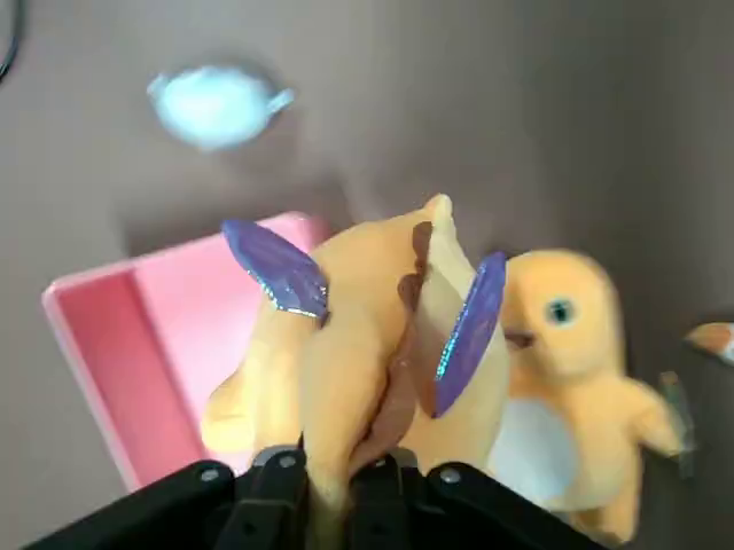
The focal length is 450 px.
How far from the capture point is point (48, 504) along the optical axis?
56.5 centimetres

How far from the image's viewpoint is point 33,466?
553 millimetres

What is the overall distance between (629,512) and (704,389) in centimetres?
17.3

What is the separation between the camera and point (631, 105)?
0.394 meters

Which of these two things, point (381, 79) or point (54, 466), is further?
point (54, 466)

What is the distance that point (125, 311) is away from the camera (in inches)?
17.82

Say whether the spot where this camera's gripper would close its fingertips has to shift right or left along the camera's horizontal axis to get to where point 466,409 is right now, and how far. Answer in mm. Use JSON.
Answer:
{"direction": "right", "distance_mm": 43}

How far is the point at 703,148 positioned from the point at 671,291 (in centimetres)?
13.4

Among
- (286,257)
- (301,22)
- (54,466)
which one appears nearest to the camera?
(286,257)

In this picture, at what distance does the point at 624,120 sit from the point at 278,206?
13.08 inches

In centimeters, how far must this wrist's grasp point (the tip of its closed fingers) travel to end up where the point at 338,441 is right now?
4.4

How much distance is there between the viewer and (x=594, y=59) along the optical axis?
388 millimetres

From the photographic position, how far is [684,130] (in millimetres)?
394

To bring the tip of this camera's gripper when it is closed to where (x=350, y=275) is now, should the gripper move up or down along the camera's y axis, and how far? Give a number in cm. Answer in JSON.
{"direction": "up", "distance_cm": 5.3}

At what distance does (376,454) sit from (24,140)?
1.748ft

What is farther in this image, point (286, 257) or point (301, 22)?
point (301, 22)

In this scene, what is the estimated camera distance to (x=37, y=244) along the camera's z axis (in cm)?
48.3

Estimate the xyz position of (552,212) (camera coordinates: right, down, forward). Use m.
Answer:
(0.174, -0.066, 0.422)

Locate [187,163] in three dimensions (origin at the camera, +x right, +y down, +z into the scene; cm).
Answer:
(-18.3, -11.9, 44.6)

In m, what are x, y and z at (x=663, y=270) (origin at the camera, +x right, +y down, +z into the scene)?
(0.283, -0.010, 0.424)

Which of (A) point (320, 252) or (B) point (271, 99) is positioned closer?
(A) point (320, 252)

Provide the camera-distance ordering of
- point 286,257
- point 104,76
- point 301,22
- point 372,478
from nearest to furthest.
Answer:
point 372,478, point 286,257, point 301,22, point 104,76

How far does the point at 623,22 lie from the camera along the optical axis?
14.95 inches

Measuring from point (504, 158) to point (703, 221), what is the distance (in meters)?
0.194

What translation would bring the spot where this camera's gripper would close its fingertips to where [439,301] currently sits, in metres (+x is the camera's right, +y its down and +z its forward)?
(0.033, -0.043, 0.003)

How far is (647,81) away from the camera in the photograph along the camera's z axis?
15.29 inches

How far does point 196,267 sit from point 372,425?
0.394 metres
